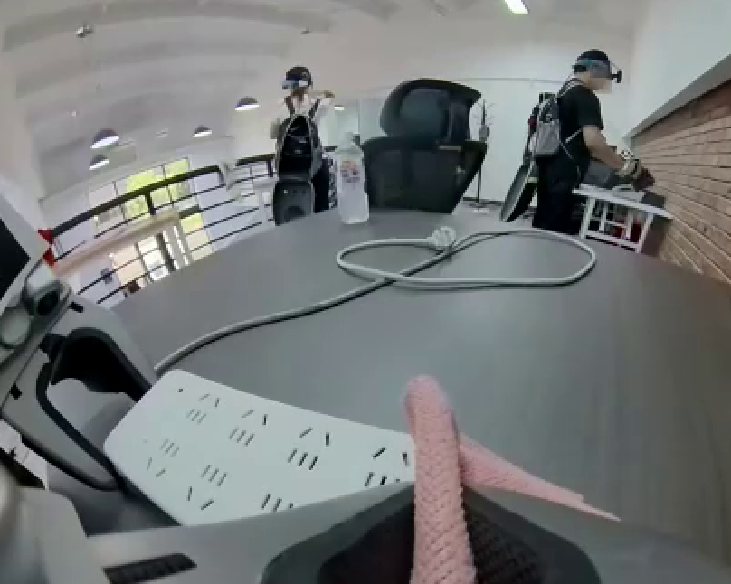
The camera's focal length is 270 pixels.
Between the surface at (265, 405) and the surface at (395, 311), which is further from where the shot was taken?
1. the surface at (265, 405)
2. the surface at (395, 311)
2
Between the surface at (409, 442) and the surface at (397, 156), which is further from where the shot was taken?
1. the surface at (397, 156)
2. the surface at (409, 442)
1
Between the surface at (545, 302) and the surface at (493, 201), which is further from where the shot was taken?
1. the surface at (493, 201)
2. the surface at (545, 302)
1
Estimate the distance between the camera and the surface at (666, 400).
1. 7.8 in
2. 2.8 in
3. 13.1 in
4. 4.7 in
4
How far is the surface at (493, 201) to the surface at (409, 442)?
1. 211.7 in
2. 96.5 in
1
